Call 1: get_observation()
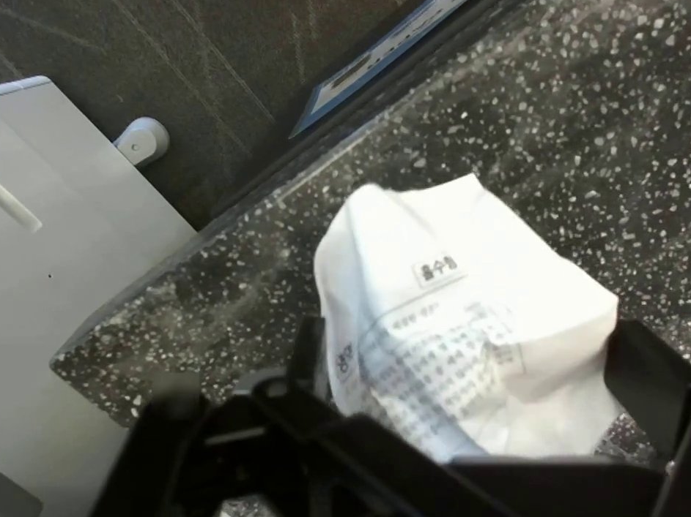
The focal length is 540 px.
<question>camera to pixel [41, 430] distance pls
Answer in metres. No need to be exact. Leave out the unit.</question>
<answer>0.55</answer>
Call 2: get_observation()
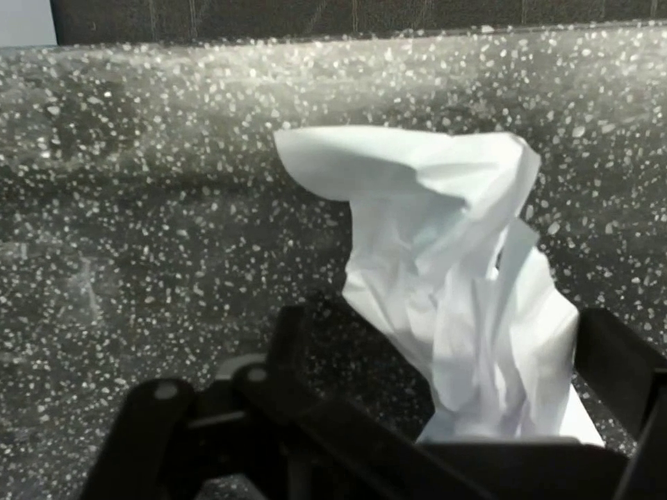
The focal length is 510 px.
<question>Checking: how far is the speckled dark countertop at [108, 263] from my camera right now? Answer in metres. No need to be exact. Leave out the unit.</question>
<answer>0.19</answer>
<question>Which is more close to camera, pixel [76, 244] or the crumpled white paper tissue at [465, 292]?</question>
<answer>crumpled white paper tissue at [465, 292]</answer>
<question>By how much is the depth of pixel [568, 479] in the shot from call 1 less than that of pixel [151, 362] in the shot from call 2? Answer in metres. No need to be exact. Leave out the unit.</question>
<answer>0.11</answer>
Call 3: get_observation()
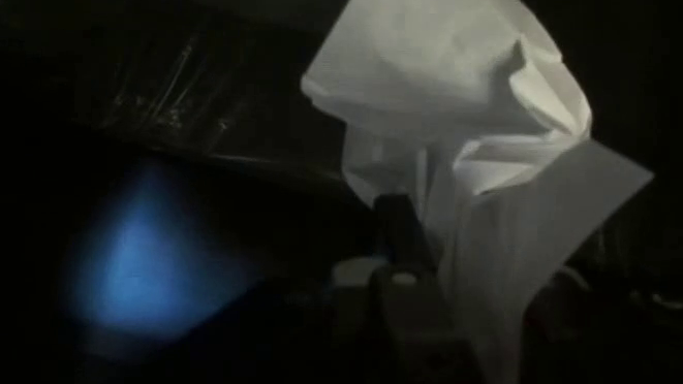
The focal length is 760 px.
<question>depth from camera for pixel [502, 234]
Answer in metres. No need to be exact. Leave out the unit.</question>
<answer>0.15</answer>
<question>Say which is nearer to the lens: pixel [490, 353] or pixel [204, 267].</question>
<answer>pixel [490, 353]</answer>
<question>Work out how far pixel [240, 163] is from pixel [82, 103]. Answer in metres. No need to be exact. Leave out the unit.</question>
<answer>0.11</answer>
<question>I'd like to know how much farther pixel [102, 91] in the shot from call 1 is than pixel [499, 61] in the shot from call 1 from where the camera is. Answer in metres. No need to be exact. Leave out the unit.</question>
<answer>0.84</answer>
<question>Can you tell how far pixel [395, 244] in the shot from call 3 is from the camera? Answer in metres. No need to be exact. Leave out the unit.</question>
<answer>0.15</answer>
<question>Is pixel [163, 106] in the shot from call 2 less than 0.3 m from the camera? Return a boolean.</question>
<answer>true</answer>
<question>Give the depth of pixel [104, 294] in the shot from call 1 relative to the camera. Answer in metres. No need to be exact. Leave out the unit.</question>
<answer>0.75</answer>
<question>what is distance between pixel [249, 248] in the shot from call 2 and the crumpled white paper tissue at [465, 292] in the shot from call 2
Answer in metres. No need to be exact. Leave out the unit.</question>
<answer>0.08</answer>
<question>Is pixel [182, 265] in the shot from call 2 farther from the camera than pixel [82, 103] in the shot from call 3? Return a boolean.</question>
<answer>false</answer>
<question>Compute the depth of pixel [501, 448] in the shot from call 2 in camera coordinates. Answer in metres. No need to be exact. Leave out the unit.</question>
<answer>0.09</answer>
